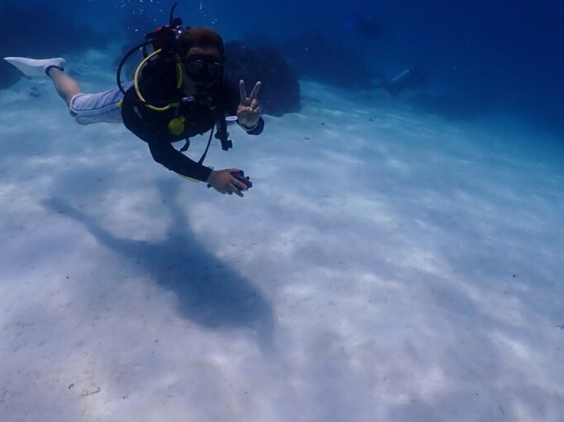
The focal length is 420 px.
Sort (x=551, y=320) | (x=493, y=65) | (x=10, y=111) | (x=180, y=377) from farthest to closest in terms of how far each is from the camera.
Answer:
(x=493, y=65) → (x=10, y=111) → (x=551, y=320) → (x=180, y=377)

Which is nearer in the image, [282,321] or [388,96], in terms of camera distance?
[282,321]

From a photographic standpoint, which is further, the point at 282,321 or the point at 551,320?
the point at 551,320

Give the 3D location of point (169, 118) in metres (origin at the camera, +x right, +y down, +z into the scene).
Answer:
(-1.01, -0.85, 3.77)

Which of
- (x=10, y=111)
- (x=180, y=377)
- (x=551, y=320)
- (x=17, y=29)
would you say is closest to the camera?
(x=180, y=377)

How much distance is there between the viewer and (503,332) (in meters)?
4.31

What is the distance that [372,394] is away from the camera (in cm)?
334

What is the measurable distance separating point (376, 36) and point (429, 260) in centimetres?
1987

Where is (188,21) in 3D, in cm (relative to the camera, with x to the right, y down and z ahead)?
(-941, -1918, 4100)

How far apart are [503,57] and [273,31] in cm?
5449

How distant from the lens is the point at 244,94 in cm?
399

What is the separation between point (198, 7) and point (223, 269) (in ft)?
201

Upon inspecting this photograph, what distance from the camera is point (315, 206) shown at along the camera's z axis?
6.09m

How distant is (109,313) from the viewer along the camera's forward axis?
3.77 meters

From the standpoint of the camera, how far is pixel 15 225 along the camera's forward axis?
4.90m

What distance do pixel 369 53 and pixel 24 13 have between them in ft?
103

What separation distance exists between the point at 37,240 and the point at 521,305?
216 inches

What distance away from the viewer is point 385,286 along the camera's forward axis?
182 inches

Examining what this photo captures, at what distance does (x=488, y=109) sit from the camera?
30.9 metres

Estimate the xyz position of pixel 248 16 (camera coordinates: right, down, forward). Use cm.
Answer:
(-440, -2599, 5392)

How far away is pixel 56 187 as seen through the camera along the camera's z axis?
5.80 meters

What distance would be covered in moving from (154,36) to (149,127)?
800mm

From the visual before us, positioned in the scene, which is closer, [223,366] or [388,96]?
[223,366]
